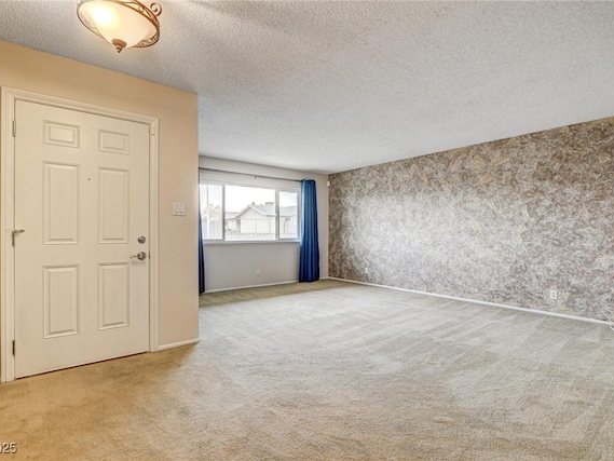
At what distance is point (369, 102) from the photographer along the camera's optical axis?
3.19 m

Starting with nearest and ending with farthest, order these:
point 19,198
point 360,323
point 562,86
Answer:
point 19,198 → point 562,86 → point 360,323

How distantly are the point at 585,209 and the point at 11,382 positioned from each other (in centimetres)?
580

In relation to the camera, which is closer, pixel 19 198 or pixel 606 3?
pixel 606 3

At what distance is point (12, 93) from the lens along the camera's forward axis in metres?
2.16

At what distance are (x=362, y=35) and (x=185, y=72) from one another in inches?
57.5

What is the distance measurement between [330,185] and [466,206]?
310cm

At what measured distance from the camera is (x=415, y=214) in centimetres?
554

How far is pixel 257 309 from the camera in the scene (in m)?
4.32

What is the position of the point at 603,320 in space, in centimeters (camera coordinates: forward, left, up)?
(371, -346, -104)

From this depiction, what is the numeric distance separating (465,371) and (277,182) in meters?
4.86

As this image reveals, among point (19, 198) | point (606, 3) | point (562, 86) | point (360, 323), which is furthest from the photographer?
point (360, 323)

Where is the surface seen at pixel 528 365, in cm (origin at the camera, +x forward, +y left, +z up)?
(257, -180, -110)

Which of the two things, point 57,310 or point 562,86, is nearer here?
point 57,310

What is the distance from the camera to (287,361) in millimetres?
2599

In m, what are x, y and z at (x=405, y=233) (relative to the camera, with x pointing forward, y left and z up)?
(5.70, -1.78, -0.06)

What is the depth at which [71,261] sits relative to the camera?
2.39 meters

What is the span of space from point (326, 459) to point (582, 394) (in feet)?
6.08

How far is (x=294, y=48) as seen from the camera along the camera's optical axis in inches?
88.3

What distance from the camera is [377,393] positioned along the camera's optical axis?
210 centimetres

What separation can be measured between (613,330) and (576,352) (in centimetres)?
103

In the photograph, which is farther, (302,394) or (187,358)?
(187,358)

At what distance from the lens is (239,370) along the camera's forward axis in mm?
2408
